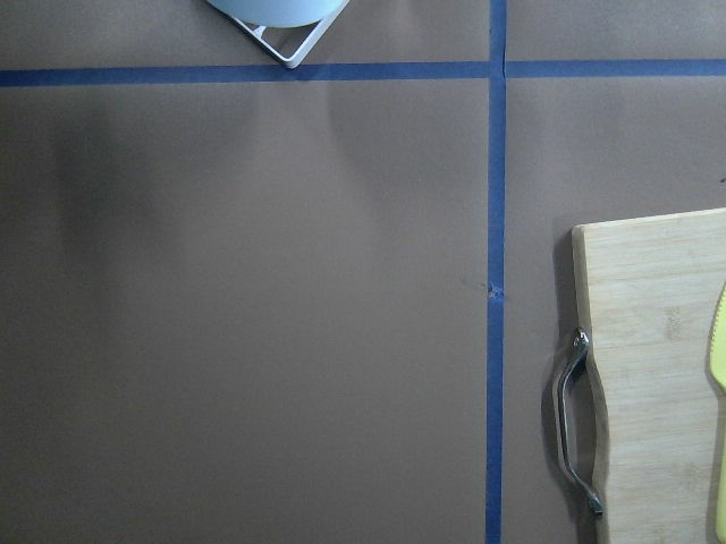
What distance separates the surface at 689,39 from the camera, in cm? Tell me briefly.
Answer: The z-distance from the camera to the surface at 689,39 is 30.9 centimetres.
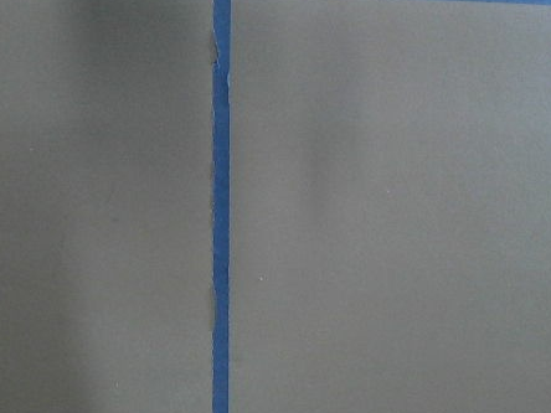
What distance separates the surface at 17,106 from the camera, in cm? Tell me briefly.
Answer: The z-distance from the camera to the surface at 17,106 is 32.1 centimetres.
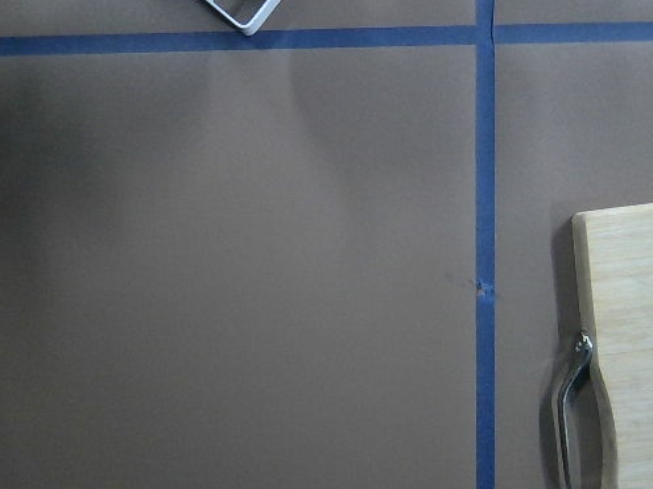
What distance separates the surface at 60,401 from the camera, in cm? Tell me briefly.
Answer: The z-distance from the camera to the surface at 60,401 is 32.9 centimetres.
